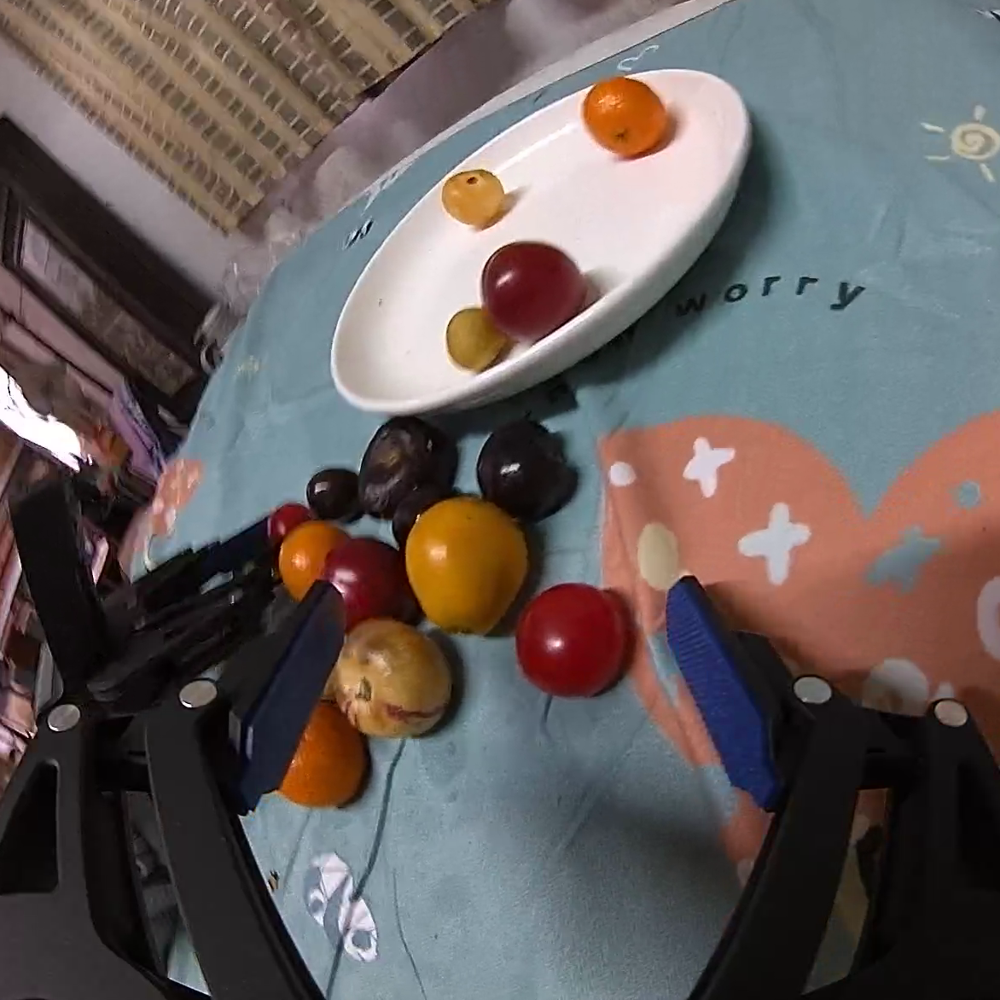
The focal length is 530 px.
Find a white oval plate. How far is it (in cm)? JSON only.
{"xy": [397, 371], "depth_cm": 27.3}
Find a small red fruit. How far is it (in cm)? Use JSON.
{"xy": [572, 640], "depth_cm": 12.2}
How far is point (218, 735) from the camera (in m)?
0.066
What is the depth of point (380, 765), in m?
0.157
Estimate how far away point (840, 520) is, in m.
0.107
